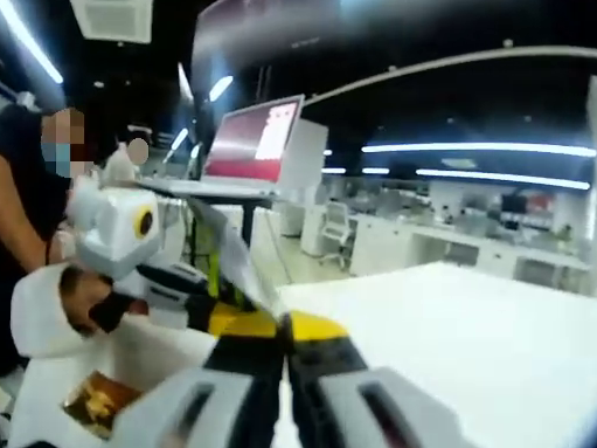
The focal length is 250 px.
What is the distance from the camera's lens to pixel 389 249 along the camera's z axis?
250.7cm

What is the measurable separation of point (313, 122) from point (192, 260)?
13.389 ft

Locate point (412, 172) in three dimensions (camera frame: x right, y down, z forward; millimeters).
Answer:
(2697, -1158, 5208)

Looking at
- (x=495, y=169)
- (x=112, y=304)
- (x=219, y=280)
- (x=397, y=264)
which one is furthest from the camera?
(x=495, y=169)

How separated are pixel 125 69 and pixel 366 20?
3531 mm

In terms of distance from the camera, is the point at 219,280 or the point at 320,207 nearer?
the point at 219,280

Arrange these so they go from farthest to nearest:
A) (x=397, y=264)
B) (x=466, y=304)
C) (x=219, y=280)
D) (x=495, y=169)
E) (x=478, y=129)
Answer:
(x=495, y=169) → (x=478, y=129) → (x=397, y=264) → (x=466, y=304) → (x=219, y=280)

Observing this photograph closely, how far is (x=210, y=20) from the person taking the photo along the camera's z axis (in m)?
0.609

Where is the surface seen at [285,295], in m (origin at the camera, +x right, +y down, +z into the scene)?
(-0.023, 0.132, 0.441)

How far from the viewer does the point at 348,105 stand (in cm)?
393.6

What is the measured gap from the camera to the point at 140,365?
0.577ft

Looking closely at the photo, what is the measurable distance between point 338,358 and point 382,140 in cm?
539.0

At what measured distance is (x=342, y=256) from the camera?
3.400 metres

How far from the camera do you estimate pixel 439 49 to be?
1795mm

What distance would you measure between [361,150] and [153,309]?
5519 mm

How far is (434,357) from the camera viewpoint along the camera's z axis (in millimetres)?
258

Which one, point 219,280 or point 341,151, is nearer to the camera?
point 219,280

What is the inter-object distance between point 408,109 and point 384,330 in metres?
4.056

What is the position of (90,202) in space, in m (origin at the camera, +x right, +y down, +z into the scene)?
(-0.157, -0.012, 0.136)

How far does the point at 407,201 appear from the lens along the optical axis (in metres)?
5.005

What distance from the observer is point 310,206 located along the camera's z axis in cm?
387.7

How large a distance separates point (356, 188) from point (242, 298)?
519.3 cm

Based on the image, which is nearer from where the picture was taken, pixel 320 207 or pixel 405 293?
pixel 405 293
